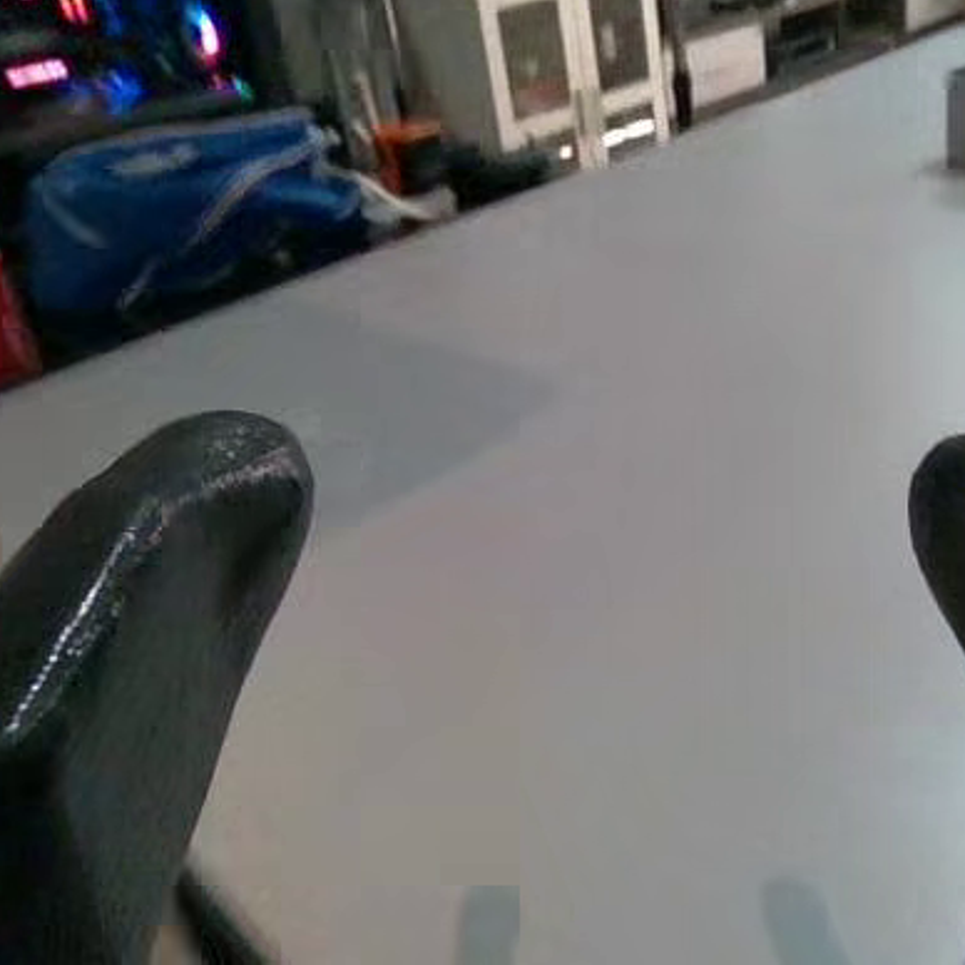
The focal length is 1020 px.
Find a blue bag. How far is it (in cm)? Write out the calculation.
Position in the image: (157, 212)
Edges: (27, 247), (329, 171)
Apparent size = √((329 - 27)² + (247 - 171)²) = 311 px
Real size ≈ 27.6 cm
Distance = focal length · real size / apparent size = 1020 · 27.6 / 311 = 90.5 cm
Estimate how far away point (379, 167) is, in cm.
107.0
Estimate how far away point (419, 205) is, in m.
1.02
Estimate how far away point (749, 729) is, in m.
0.33
